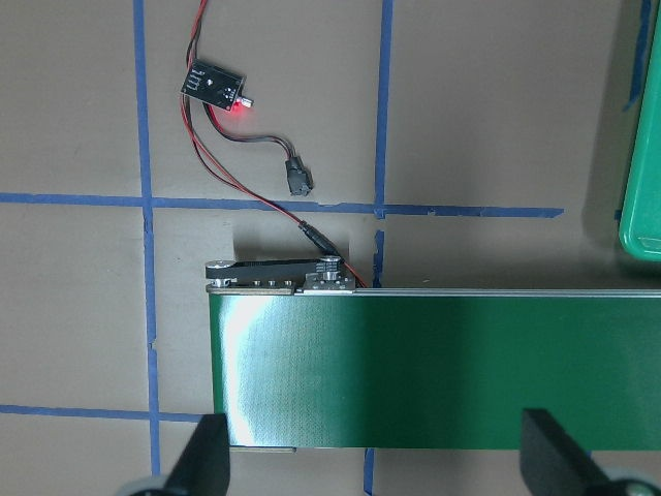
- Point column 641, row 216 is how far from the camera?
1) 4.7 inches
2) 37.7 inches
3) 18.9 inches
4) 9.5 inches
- 3
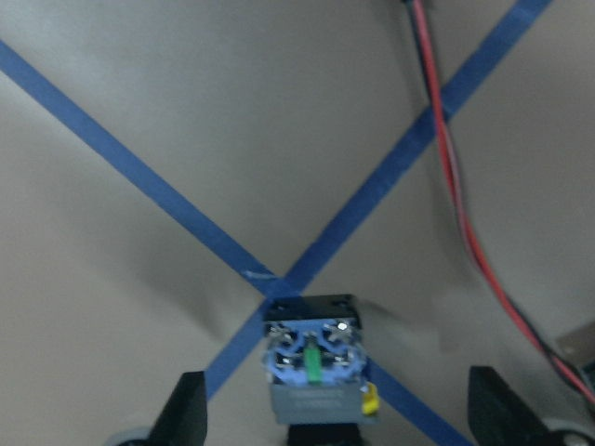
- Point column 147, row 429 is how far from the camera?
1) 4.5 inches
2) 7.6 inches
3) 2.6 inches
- 2
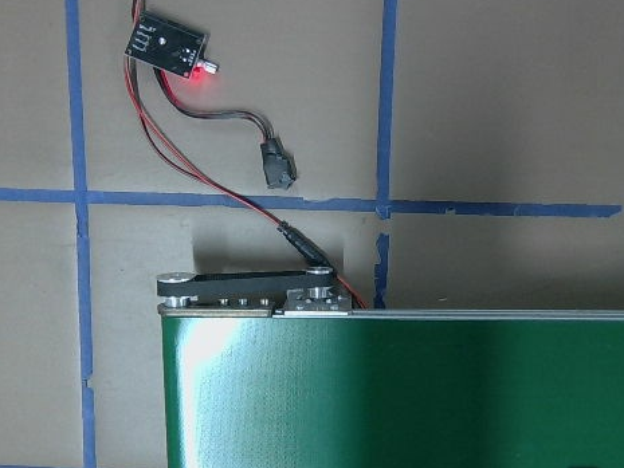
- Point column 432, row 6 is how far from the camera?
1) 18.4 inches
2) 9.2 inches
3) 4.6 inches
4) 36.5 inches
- 1
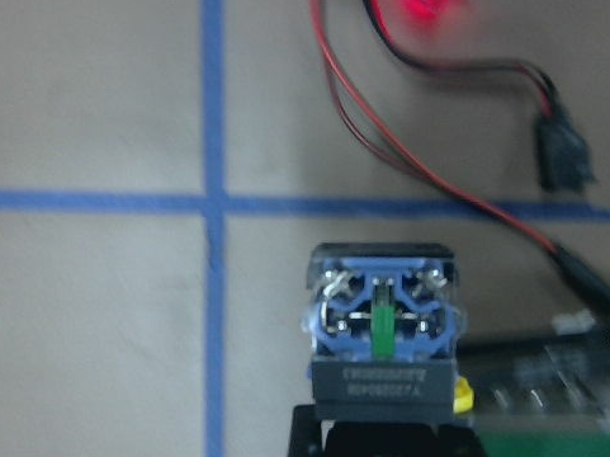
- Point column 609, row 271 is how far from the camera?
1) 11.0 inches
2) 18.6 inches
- 1
